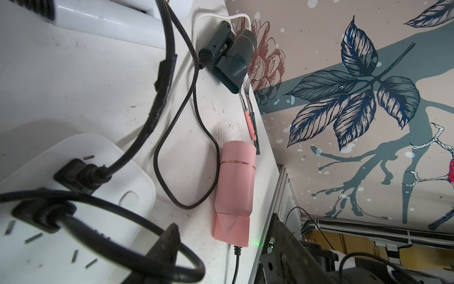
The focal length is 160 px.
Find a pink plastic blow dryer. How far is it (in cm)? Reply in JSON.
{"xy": [237, 173], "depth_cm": 27.0}
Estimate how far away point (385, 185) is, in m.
0.500
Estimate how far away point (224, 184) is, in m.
0.269
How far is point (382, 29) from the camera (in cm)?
34.6
